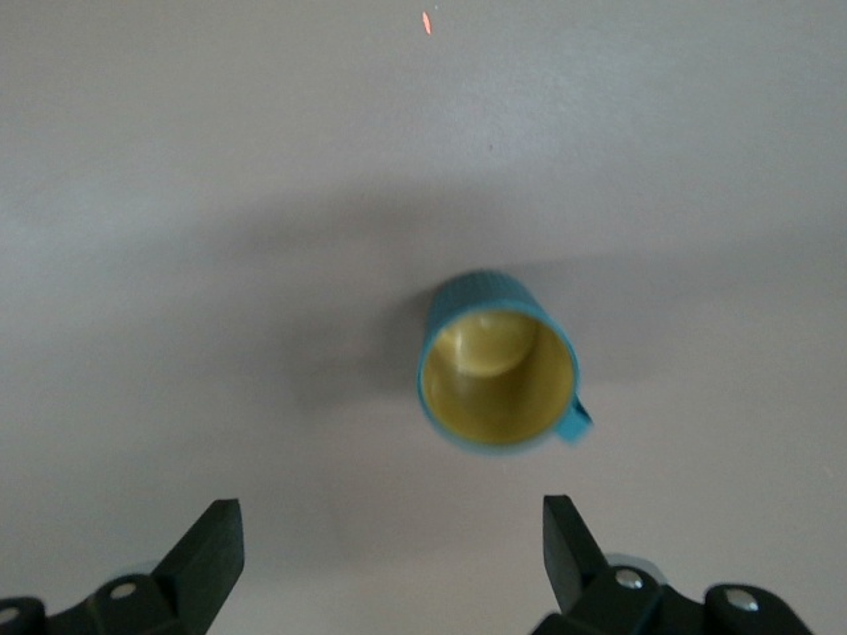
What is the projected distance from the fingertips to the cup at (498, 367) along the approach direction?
About 194mm along the axis.
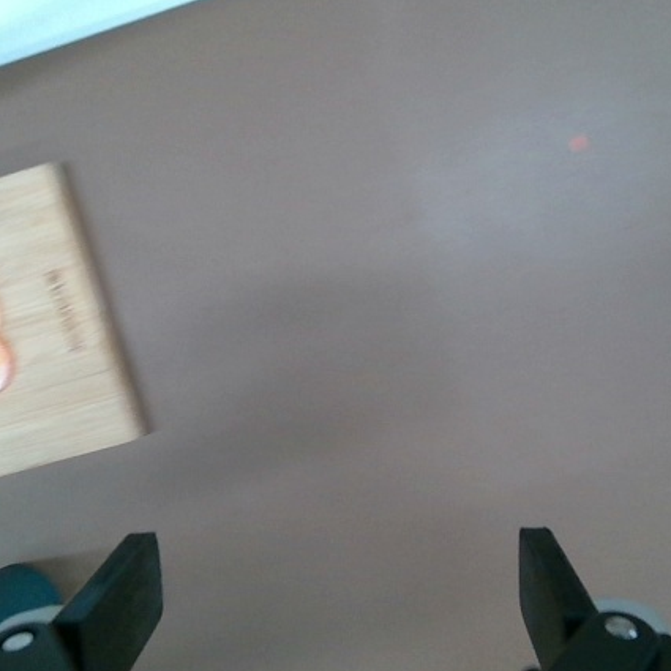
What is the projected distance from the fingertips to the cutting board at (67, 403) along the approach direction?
About 348mm along the axis.
